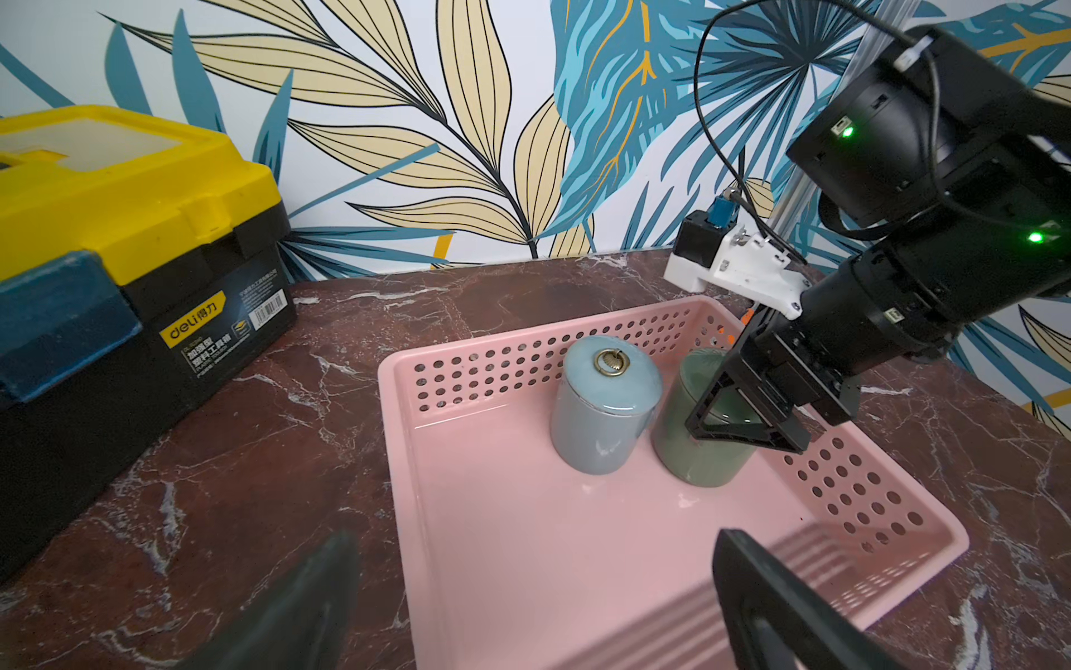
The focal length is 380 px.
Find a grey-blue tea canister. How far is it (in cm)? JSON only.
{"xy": [611, 380], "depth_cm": 28.2}
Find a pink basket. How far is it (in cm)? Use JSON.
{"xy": [555, 564], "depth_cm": 27.4}
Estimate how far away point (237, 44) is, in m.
0.35
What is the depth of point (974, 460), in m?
0.40
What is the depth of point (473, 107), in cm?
45.5
